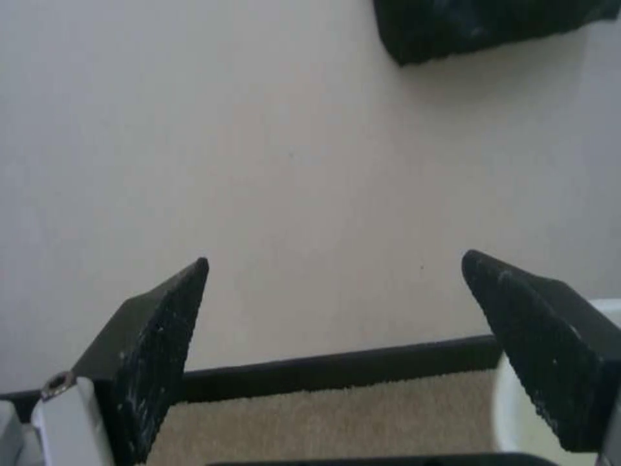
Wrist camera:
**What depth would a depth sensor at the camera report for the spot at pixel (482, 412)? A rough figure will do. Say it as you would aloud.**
forty-nine centimetres

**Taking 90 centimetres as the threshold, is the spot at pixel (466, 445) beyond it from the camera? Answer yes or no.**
no

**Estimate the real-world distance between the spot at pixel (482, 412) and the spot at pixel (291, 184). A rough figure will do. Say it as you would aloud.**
forty centimetres

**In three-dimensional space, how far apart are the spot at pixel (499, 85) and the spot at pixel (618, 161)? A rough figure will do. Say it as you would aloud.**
twenty centimetres

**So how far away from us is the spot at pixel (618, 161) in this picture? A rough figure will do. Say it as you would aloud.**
forty-four centimetres

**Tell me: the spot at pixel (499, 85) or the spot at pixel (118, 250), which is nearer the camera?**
the spot at pixel (499, 85)

